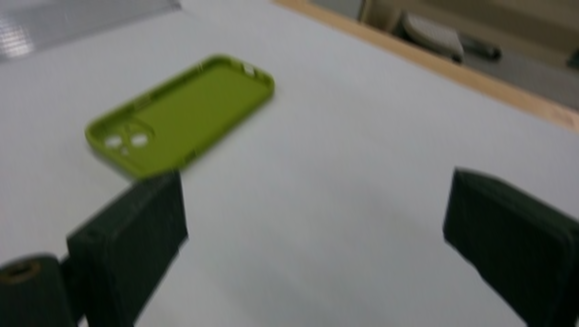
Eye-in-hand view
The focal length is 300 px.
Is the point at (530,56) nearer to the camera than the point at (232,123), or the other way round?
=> Of the point at (530,56) and the point at (232,123), the one nearer the lens is the point at (232,123).
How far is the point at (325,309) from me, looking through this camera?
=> In camera coordinates, the point at (325,309) has a depth of 0.161m.
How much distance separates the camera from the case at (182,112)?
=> Seen from the camera, the case at (182,112) lies at a depth of 0.249m.
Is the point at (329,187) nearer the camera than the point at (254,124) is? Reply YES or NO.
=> YES
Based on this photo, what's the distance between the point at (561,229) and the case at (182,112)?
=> The Euclidean distance from the point at (561,229) to the case at (182,112) measures 0.245m.
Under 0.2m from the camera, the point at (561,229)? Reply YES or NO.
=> YES
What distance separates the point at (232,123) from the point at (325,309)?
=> The 3D distance between the point at (232,123) and the point at (325,309) comes to 0.154m.
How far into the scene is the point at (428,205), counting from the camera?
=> The range from the camera to the point at (428,205) is 0.218m.
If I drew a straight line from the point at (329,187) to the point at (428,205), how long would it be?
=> The vector from the point at (329,187) to the point at (428,205) has a length of 0.074m.
